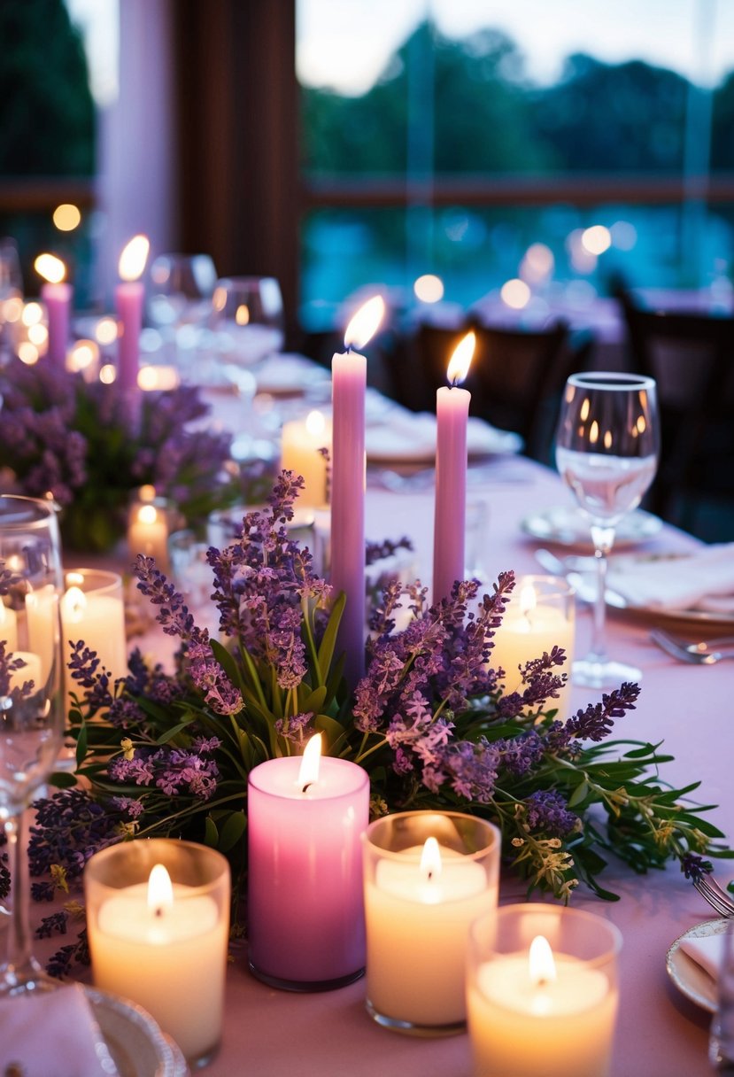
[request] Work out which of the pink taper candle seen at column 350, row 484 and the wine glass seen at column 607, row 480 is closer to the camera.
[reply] The pink taper candle
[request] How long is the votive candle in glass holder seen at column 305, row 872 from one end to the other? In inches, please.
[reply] 4.6 inches
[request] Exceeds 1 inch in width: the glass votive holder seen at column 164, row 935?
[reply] Yes
